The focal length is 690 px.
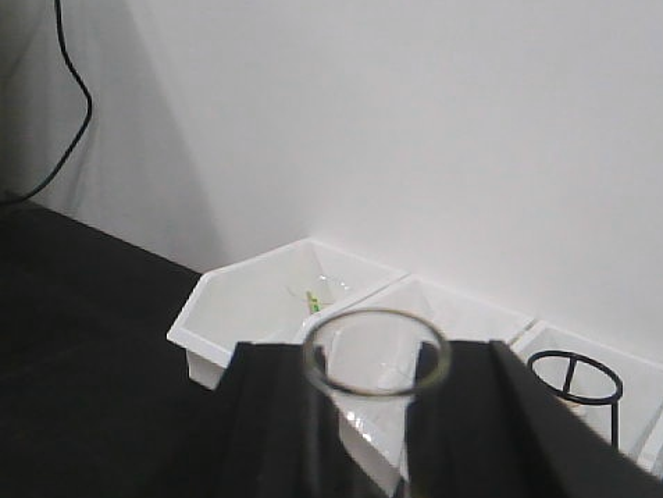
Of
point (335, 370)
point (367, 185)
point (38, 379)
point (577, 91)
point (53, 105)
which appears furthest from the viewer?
point (53, 105)

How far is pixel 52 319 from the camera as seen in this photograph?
0.872 metres

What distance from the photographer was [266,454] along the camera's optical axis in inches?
3.55

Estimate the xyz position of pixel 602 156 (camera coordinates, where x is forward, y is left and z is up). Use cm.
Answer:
(66.3, -26.7, 9.1)

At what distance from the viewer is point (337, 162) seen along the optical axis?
2.794ft

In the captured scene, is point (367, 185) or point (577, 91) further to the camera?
point (367, 185)

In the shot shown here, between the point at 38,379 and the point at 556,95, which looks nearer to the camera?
the point at 556,95

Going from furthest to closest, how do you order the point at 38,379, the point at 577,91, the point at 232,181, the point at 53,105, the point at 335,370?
the point at 53,105 > the point at 232,181 > the point at 38,379 > the point at 577,91 > the point at 335,370

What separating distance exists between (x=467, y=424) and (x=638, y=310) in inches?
25.44

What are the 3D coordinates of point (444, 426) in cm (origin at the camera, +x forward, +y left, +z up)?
(9.5, -1.5, -2.4)

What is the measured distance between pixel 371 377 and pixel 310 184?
2.571 ft

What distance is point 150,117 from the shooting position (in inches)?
40.82

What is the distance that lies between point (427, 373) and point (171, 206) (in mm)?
987

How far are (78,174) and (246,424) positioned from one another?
116.3cm

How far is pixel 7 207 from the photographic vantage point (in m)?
1.180

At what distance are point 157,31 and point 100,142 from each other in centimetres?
22.8

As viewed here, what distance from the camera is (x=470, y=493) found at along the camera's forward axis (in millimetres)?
84

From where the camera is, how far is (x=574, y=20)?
651mm

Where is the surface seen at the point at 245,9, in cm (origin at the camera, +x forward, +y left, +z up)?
(88.4, 11.2, 31.2)

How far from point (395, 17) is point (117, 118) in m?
0.520

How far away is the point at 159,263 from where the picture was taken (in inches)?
42.15

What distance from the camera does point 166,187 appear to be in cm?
105.1

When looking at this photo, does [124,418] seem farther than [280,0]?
No
